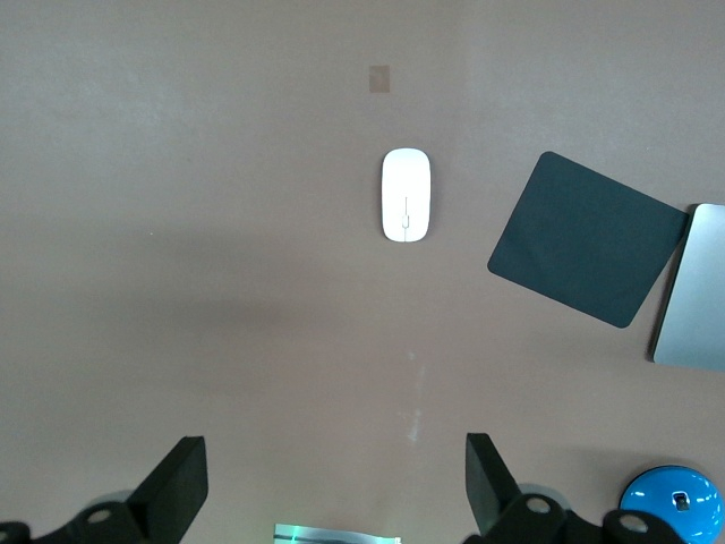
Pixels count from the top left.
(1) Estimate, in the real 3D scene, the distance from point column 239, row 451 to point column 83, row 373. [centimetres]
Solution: 24.8 cm
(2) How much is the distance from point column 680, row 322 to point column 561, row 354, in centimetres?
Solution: 15.3 cm
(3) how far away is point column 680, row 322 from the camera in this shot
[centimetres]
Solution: 56.2 cm
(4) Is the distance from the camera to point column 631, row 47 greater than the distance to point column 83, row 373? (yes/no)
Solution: No
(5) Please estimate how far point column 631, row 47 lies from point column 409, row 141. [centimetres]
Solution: 27.1 cm
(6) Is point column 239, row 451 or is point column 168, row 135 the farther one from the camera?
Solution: Point column 239, row 451
